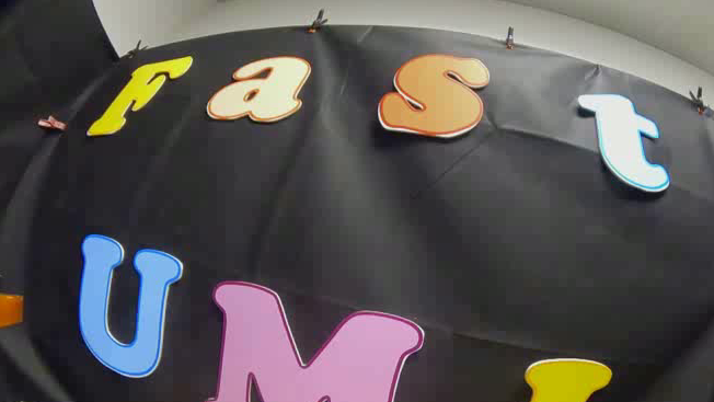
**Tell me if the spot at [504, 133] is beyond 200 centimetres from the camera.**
no

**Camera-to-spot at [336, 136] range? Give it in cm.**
65.7 centimetres

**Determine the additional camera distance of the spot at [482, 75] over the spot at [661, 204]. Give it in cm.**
25.0 centimetres

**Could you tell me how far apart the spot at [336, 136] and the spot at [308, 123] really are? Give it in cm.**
7.1 centimetres

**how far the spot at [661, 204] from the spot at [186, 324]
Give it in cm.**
92.3 centimetres

